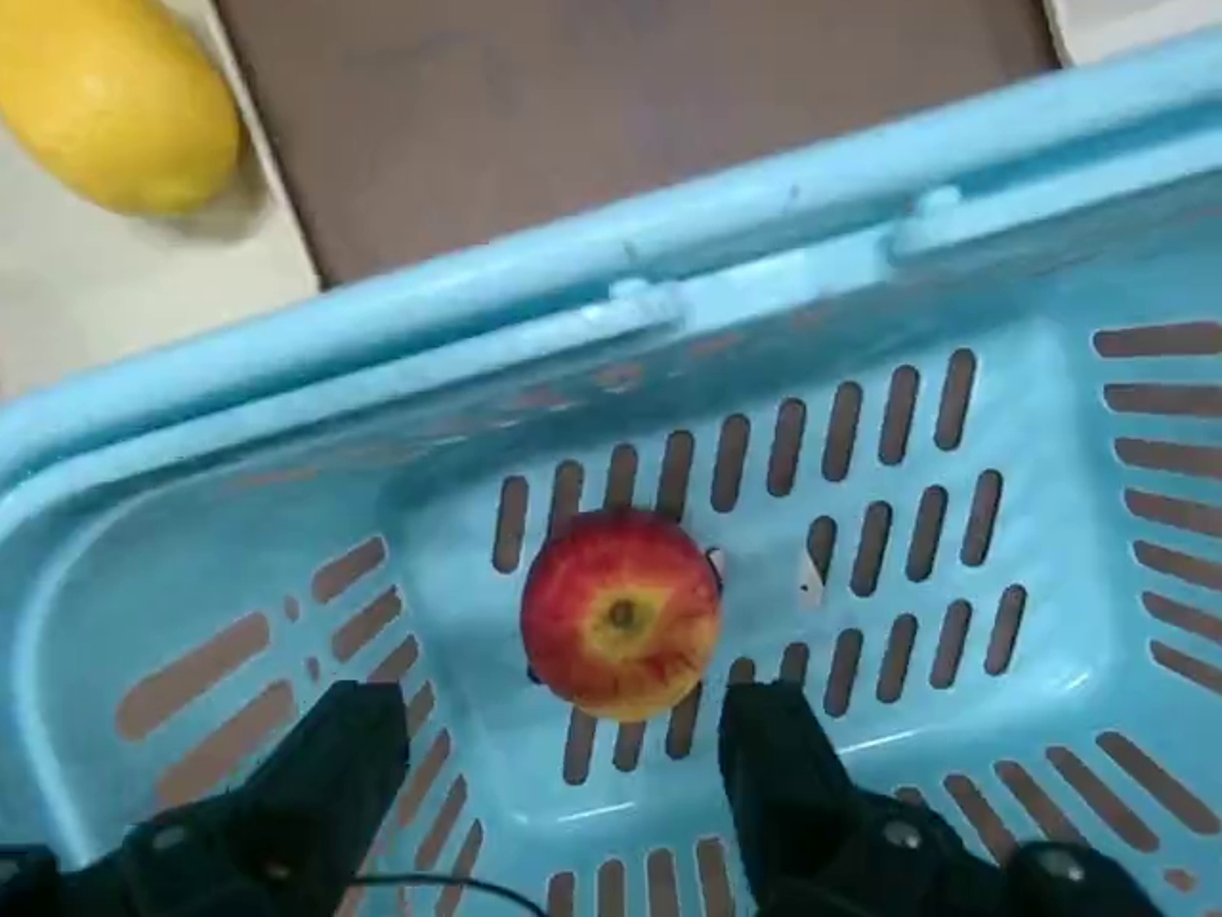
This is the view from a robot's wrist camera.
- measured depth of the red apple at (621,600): 23 centimetres
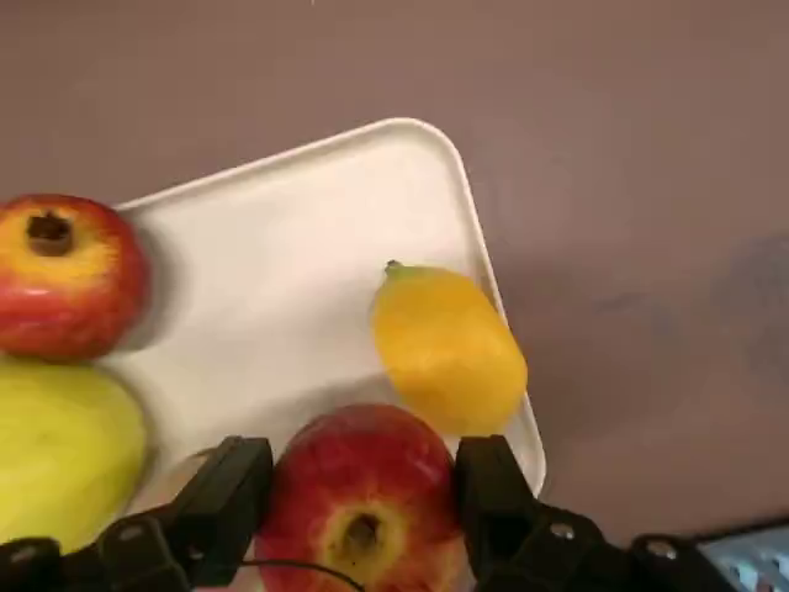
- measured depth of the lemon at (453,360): 20 centimetres
